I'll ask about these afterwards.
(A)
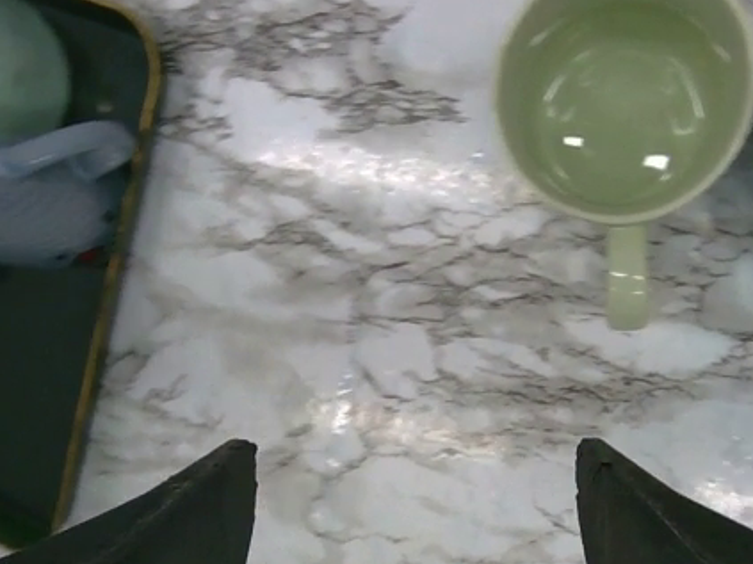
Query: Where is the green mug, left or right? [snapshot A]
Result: right
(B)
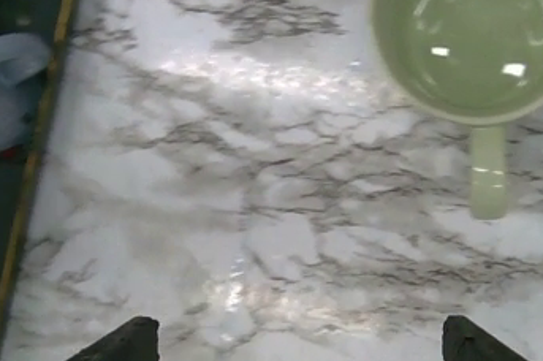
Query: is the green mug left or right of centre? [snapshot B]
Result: right
